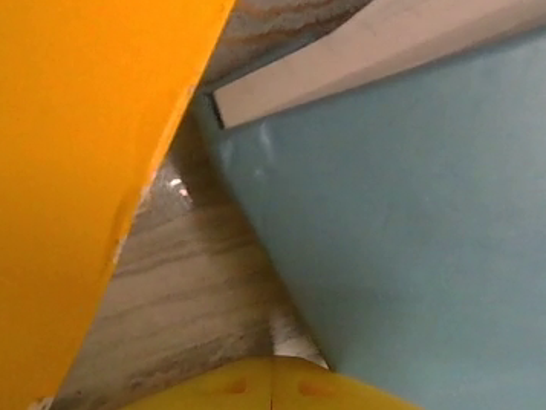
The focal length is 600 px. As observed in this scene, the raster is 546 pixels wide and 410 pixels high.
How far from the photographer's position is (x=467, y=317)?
0.272 ft

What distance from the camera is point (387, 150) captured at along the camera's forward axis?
6.9cm

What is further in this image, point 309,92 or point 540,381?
point 540,381

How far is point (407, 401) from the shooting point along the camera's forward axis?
92mm

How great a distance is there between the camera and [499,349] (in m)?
0.086

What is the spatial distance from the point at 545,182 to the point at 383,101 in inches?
0.89

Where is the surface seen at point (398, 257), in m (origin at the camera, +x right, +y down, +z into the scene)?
(0.016, 0.007, 0.077)

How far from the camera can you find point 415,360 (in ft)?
0.287

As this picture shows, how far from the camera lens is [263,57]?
74mm

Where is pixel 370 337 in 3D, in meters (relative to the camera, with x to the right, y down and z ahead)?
(0.013, 0.018, 0.085)

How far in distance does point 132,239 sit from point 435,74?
0.131 feet

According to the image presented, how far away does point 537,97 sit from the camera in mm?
66

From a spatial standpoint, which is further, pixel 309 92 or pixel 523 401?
pixel 523 401

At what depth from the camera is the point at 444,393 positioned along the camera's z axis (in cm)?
9.1

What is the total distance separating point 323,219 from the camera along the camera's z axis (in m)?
0.074

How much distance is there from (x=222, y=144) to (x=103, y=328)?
0.028m

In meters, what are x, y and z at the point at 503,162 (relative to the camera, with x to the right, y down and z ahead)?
(0.027, -0.005, 0.070)

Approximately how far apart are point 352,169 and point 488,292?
2.7 cm

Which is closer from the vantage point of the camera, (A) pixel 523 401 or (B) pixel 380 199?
(B) pixel 380 199

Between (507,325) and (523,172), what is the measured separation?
0.024 m
